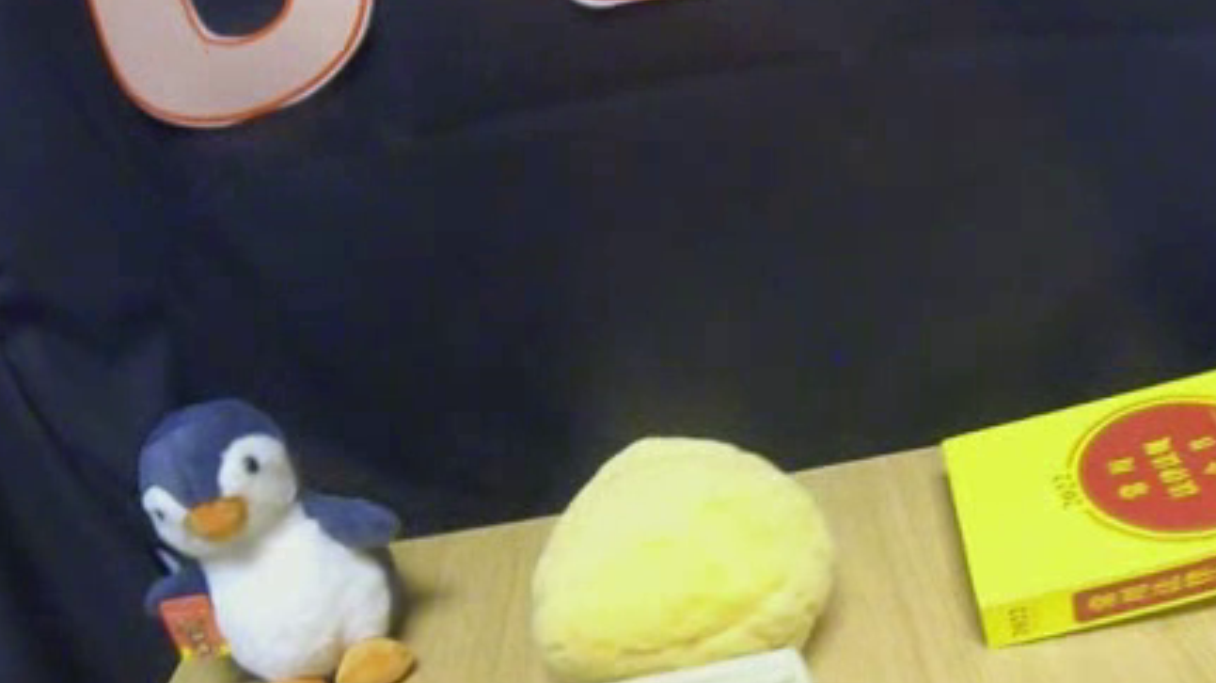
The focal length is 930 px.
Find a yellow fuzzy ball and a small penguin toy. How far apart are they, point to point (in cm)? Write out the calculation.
Yellow fuzzy ball: pixel (686, 557), depth ≈ 45.8 cm
Small penguin toy: pixel (272, 543), depth ≈ 53.6 cm
Offset across the image ≈ 27.0 cm
Depth offset = 53.6 − 45.8 = 7.8 cm
Total distance = √(offset across the image² + depth offset²) = √(27.0² + 7.8²) = 28.1 cm
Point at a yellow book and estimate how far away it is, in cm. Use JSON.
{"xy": [1163, 495], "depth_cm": 49.7}
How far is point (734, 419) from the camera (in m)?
0.764
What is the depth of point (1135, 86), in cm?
58.4
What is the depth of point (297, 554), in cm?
54.5
